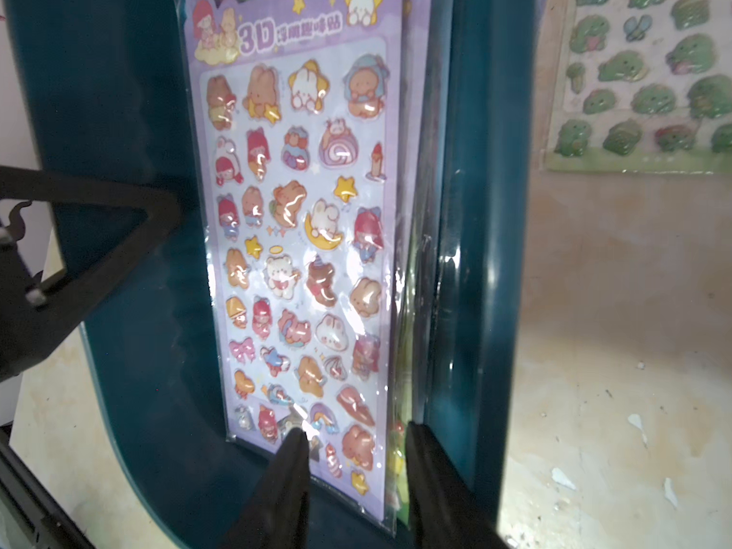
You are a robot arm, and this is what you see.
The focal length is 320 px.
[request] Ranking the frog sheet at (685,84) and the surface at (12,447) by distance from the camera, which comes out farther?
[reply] That's the surface at (12,447).
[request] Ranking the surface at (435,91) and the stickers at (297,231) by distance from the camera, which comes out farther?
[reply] That's the stickers at (297,231).
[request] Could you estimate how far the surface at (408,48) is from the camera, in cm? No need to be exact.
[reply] The depth is 10 centimeters.
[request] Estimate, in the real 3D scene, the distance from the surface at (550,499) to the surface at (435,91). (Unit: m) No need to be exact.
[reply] 0.19 meters or so.
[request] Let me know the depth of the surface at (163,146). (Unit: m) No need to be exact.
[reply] Its depth is about 0.15 meters.
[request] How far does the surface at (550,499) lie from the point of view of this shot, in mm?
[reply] I'd say 167 millimeters.
